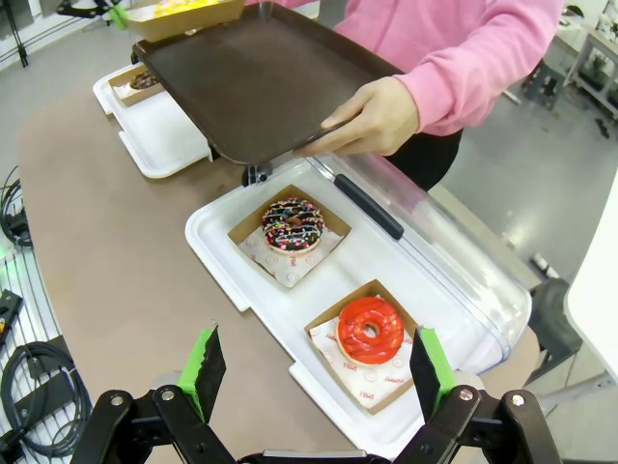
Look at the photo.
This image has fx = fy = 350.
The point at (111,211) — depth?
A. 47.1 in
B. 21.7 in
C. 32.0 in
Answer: B. 21.7 in
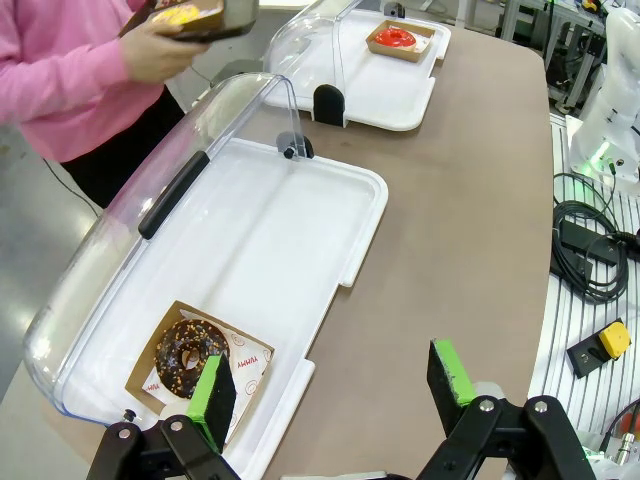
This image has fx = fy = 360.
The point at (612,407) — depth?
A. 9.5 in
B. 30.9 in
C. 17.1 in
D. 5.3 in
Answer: C. 17.1 in
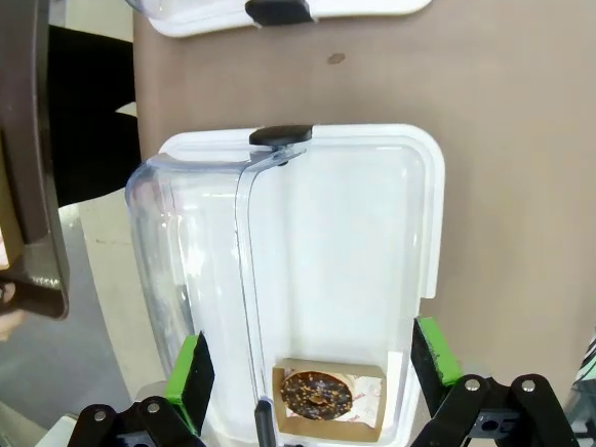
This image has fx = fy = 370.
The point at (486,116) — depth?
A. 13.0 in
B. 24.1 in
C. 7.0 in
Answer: A. 13.0 in
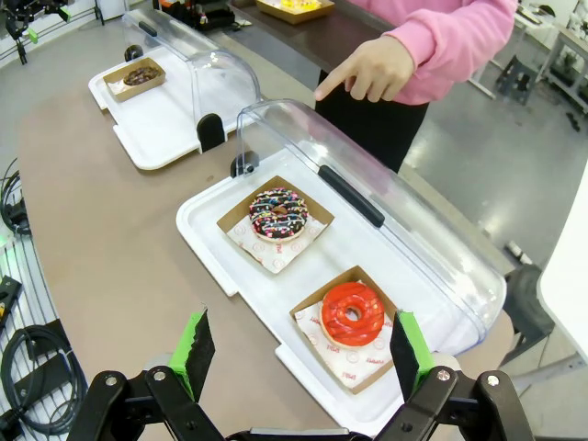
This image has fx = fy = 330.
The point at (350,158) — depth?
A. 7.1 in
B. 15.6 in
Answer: B. 15.6 in
